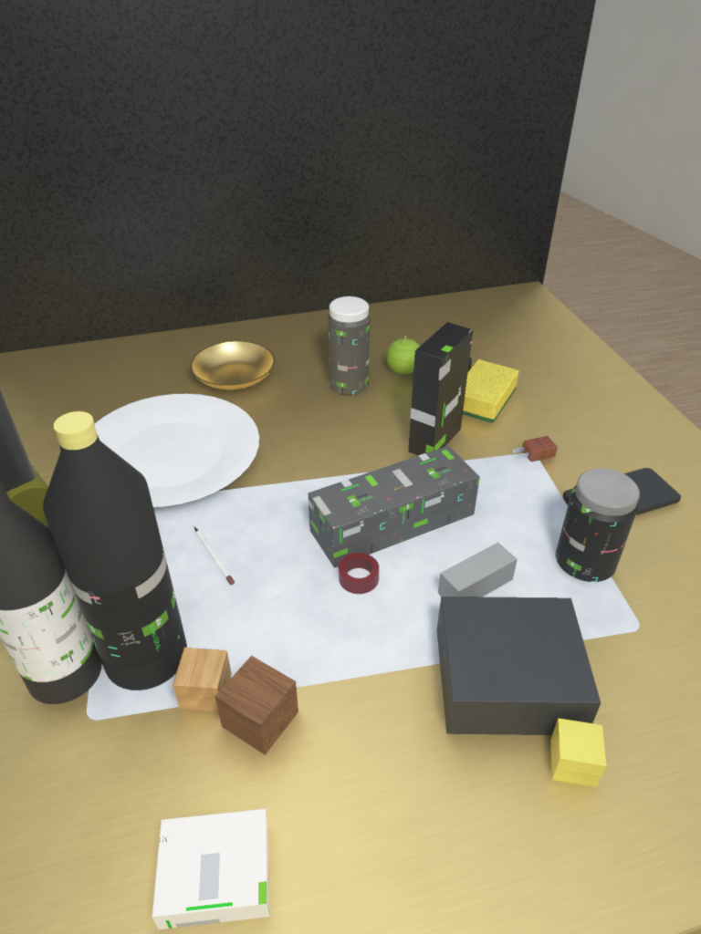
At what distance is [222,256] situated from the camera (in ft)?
4.084

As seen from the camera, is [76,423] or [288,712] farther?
[288,712]

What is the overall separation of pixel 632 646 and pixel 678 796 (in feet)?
0.539

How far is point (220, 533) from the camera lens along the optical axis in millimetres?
907

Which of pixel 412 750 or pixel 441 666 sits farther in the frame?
pixel 441 666

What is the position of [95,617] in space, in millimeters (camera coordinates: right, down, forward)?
(-237, 140, 662)

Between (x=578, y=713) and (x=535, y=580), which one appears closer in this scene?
(x=578, y=713)

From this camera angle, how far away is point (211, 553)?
0.872 meters

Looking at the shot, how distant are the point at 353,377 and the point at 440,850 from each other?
0.691m

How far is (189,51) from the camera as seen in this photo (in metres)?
1.039

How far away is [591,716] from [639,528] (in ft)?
1.055

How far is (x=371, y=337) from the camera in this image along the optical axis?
128.6 cm

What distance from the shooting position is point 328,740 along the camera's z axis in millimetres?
692

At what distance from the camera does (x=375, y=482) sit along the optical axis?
881 mm

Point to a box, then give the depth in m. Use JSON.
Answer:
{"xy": [212, 869], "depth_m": 0.575}

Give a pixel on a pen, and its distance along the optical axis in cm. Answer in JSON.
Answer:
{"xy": [214, 556], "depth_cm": 86.6}

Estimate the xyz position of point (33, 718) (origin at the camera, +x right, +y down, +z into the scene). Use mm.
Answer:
(-317, 251, 711)

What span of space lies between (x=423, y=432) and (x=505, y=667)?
395 mm

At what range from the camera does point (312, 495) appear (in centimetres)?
86.1
